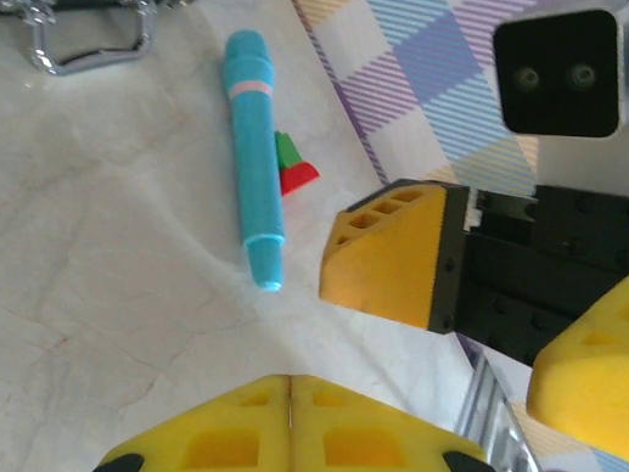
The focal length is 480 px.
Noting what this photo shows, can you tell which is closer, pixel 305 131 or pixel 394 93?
pixel 305 131

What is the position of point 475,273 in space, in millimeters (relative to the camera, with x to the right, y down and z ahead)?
(66, 15, 200)

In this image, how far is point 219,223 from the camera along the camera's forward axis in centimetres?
35.3

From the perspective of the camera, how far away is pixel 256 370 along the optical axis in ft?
1.076

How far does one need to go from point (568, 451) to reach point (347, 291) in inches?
27.22

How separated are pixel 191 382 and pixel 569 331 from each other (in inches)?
8.97

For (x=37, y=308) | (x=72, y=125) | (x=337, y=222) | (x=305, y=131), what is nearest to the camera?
(x=337, y=222)

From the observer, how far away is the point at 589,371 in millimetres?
96

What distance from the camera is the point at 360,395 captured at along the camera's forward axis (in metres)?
0.082

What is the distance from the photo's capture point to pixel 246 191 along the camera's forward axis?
1.207 ft

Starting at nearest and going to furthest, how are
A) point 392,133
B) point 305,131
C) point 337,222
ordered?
point 337,222, point 305,131, point 392,133

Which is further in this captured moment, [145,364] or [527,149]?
[527,149]

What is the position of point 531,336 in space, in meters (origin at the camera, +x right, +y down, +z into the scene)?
(0.079, 0.037, 0.181)

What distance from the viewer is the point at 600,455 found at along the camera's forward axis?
0.673 m

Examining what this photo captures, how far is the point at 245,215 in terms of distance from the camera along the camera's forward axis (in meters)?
0.362

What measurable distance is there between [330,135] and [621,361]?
49.8cm

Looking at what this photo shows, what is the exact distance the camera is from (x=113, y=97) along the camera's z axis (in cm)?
31.1

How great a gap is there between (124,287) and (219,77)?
0.775ft

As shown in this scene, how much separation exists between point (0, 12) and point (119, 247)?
143mm

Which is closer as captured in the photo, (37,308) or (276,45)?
(37,308)

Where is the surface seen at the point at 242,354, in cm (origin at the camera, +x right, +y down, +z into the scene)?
(-4.9, 8.0, 32.4)

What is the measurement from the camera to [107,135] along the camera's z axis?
29.6 centimetres
